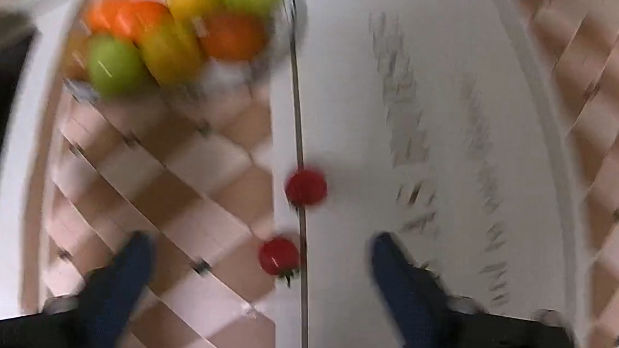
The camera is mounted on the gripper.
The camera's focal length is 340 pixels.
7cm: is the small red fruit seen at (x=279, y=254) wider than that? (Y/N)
N.
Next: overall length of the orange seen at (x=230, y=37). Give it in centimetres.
5.8cm.
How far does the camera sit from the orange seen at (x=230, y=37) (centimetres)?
26.6cm.
